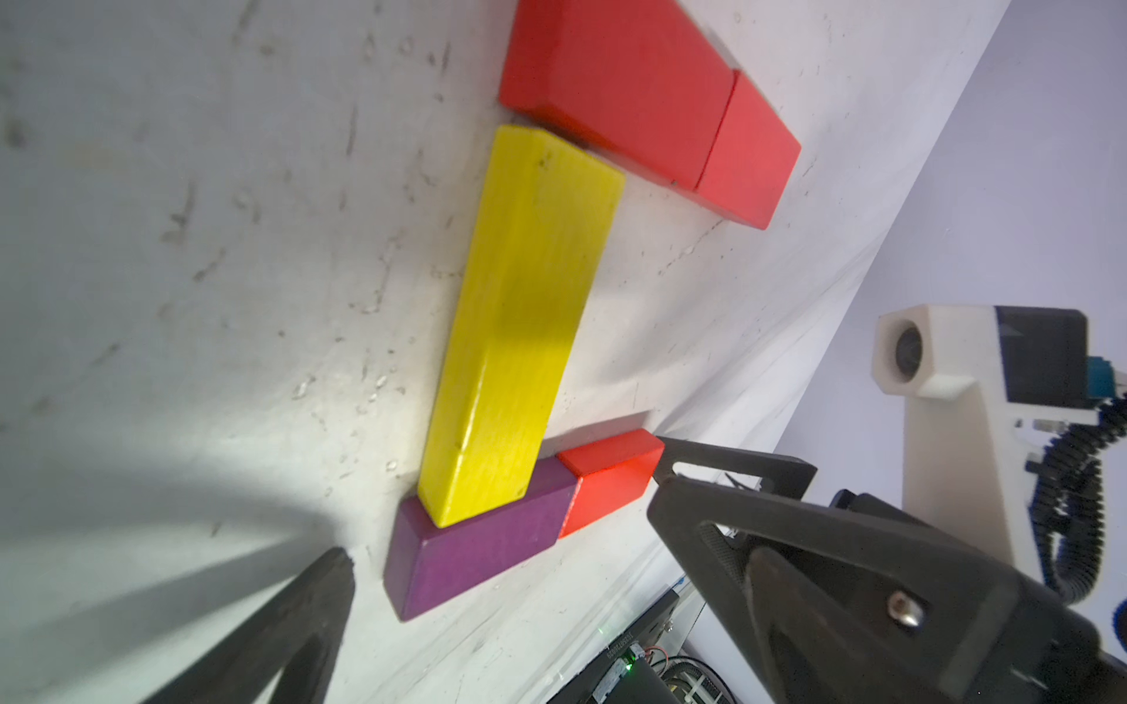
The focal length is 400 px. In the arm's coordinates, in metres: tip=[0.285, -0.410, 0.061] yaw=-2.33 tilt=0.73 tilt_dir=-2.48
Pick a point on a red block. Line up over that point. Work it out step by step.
Red block: pixel (612, 465)
Where the gripper would land: (495, 501)
Offset right in the image: about 0.052 m
Offset up in the image: about -0.025 m, ignoring height (the point only appears above the landing spot because of the viewpoint)
Image right, in the arm's axes = (cos(yaw), sin(yaw)) = (cos(-2.33), sin(-2.33)) = (-0.688, -0.725)
Image up, in the arm's axes = (-sin(yaw), cos(yaw)) = (0.725, -0.688)
Move = offset right * image right + offset up * image up = 0.052 * (-0.688, -0.725) + (-0.025) * (0.725, -0.688) = (-0.054, -0.020) m
New position = tip + move = (0.285, -0.410) + (-0.054, -0.020) = (0.231, -0.430) m
Length of the move = sqrt((-0.054)^2 + (-0.020)^2) = 0.058 m
Lined up to begin with (within 0.02 m)? 0.058 >= 0.02, so no
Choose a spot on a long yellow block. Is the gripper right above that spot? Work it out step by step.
Long yellow block: pixel (553, 192)
Where the gripper would land: (495, 501)
Offset right in the image: about 0.020 m
Offset up in the image: about 0.075 m
Image right, in the arm's axes = (cos(yaw), sin(yaw)) = (cos(-2.33), sin(-2.33)) = (-0.688, -0.725)
Image up, in the arm's axes = (-sin(yaw), cos(yaw)) = (0.725, -0.688)
Move = offset right * image right + offset up * image up = 0.020 * (-0.688, -0.725) + 0.075 * (0.725, -0.688) = (0.041, -0.066) m
New position = tip + move = (0.285, -0.410) + (0.041, -0.066) = (0.326, -0.476) m
Length of the move = sqrt(0.041^2 + (-0.066)^2) = 0.078 m
Lined up (within 0.02 m)? 0.078 >= 0.02, so no
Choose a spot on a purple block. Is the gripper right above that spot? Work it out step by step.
Purple block: pixel (440, 561)
Where the gripper would land: (495, 501)
Offset right in the image: about -0.018 m
Offset up in the image: about -0.010 m
Image right, in the arm's axes = (cos(yaw), sin(yaw)) = (cos(-2.33), sin(-2.33)) = (-0.688, -0.725)
Image up, in the arm's axes = (-sin(yaw), cos(yaw)) = (0.725, -0.688)
Move = offset right * image right + offset up * image up = -0.018 * (-0.688, -0.725) + (-0.010) * (0.725, -0.688) = (0.005, 0.020) m
New position = tip + move = (0.285, -0.410) + (0.005, 0.020) = (0.290, -0.390) m
Length of the move = sqrt(0.005^2 + 0.020^2) = 0.021 m
Lined up (within 0.02 m)? 0.021 >= 0.02, so no
